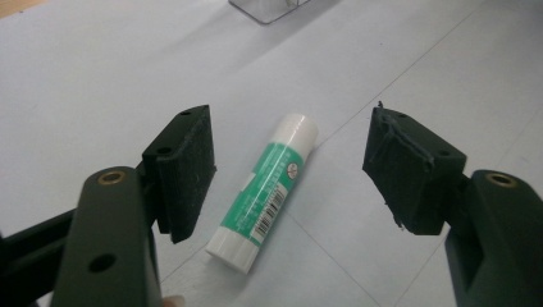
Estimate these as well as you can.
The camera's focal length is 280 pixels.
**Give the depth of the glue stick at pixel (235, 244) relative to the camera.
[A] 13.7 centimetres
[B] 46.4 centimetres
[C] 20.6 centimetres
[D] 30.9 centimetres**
[A] 13.7 centimetres

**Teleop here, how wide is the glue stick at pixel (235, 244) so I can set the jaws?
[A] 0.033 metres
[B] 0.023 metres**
[B] 0.023 metres

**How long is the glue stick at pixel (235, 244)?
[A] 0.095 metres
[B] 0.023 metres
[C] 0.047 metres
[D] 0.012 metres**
[A] 0.095 metres

